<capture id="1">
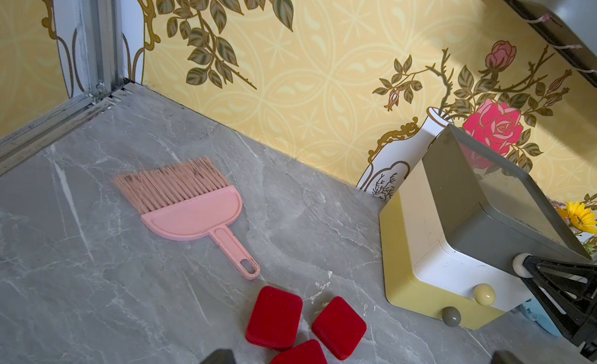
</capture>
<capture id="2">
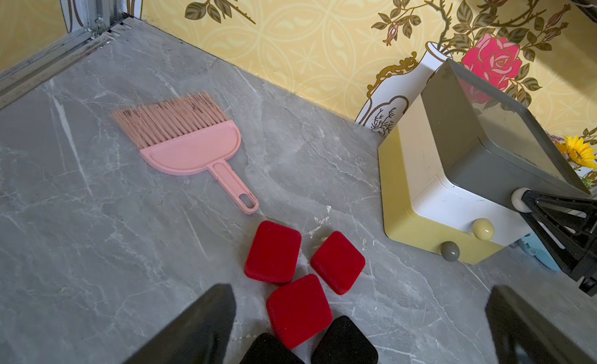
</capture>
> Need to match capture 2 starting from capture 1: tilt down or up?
Down
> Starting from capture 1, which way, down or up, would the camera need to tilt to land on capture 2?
Down
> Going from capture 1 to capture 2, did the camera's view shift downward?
Yes
